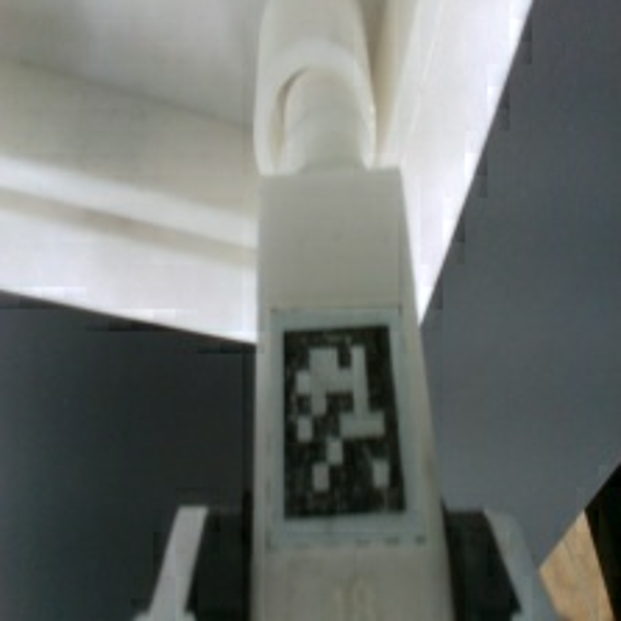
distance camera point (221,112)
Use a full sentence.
In camera coordinates, point (221,112) has a depth of 14.2 cm.
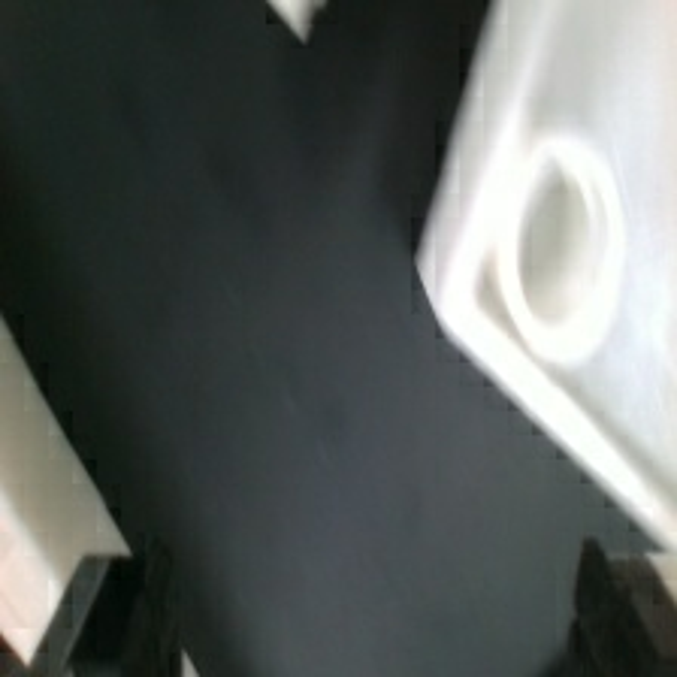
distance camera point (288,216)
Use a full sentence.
In camera coordinates, point (288,216) has a depth of 15.4 cm.
